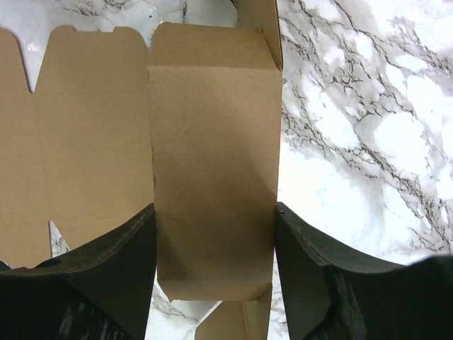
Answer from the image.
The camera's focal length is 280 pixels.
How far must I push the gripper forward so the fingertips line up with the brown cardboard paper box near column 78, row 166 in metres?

0.065m

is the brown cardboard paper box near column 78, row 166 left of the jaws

yes

